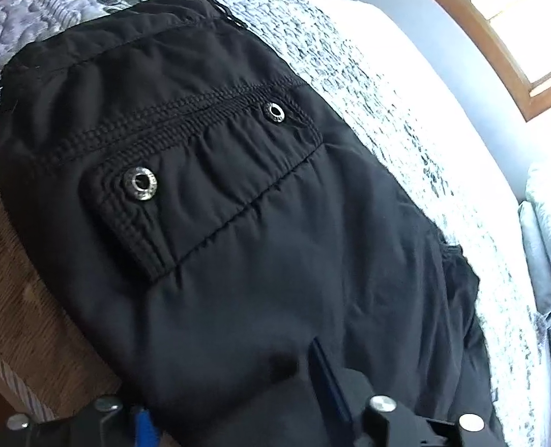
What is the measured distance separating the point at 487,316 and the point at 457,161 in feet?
1.539

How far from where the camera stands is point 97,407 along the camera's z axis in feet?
0.213

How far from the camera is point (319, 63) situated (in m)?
0.385

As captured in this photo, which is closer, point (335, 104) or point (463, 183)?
point (335, 104)

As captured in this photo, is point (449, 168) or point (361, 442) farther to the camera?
point (449, 168)

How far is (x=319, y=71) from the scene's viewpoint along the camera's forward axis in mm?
367

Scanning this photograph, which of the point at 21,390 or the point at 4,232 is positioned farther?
the point at 4,232

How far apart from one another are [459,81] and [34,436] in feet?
7.491

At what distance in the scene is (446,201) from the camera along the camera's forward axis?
1.571 feet

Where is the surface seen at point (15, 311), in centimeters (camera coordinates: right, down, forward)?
(-10.4, 3.1, 9.0)

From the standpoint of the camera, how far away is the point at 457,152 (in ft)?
2.598

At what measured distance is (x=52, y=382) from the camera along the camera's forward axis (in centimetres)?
8.8

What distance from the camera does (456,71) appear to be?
161.8 cm

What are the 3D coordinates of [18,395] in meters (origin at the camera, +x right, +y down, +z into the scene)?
(-0.100, 0.063, 0.076)

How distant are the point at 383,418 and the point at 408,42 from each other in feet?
5.112

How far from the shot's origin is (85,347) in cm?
10.4

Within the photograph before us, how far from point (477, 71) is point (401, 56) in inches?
43.78

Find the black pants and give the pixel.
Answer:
[223, 251]
